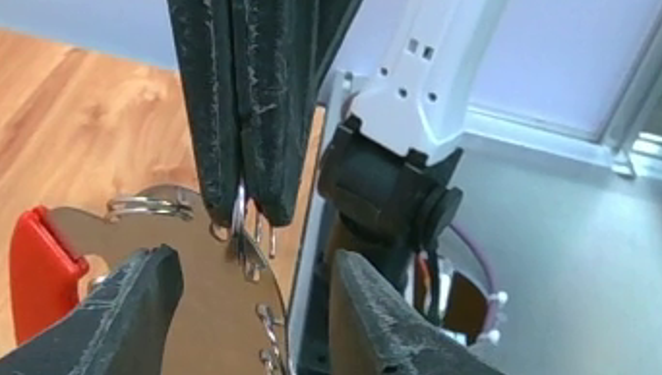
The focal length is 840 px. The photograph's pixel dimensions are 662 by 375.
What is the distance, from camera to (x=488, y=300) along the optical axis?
2.161 feet

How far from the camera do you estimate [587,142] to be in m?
0.893

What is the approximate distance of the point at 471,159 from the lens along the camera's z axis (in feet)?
2.698

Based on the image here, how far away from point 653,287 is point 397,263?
27.0 cm

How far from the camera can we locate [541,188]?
2.672ft

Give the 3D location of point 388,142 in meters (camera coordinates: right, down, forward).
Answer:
(0.034, -0.029, 0.531)

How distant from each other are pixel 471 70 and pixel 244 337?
1.278ft

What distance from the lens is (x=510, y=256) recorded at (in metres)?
0.721

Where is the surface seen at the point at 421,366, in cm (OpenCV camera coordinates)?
(1.0, 2.0, 9.5)

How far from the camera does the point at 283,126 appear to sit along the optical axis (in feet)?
0.432

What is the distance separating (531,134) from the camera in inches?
34.55

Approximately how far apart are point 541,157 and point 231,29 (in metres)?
0.761

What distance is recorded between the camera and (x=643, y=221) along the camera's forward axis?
810 millimetres

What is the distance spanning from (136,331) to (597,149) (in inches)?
32.51

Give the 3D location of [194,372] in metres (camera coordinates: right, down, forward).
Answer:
(-0.026, 0.035, 0.159)

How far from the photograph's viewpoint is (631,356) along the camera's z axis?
660 millimetres

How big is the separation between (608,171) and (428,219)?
377mm
